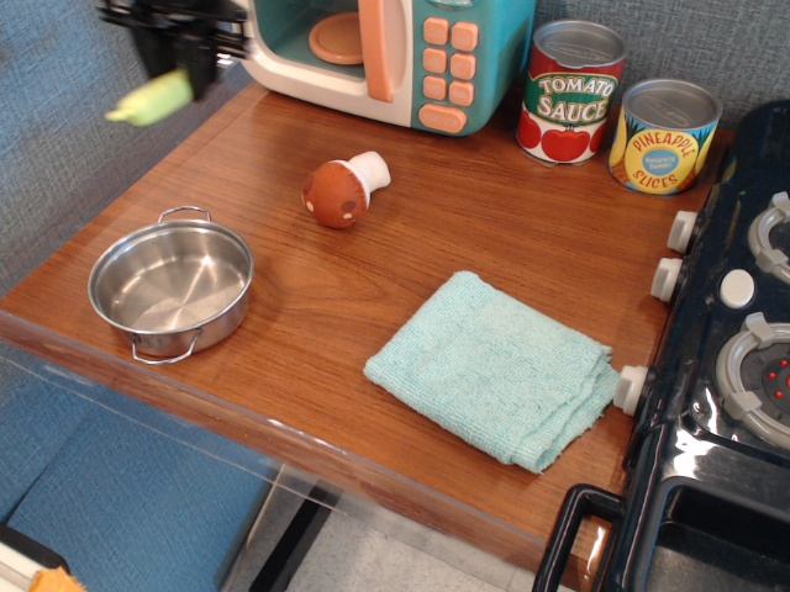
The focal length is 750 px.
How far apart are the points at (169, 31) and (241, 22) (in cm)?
5.5
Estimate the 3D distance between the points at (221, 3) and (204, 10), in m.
0.01
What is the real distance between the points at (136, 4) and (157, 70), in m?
0.04
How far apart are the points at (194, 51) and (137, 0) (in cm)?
4.3
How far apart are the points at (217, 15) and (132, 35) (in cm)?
6.4
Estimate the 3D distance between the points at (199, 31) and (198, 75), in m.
0.03
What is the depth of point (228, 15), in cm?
44.2
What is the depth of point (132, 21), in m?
0.46
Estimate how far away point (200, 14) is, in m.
0.44
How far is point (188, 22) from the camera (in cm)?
46.5
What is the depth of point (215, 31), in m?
0.46
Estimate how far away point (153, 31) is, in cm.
47.0
